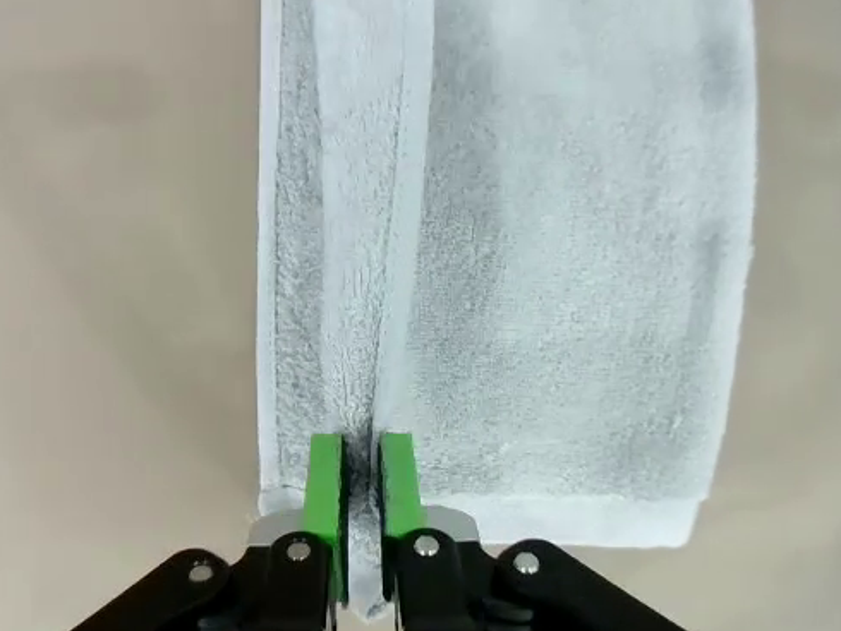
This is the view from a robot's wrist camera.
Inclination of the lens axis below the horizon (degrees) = 75
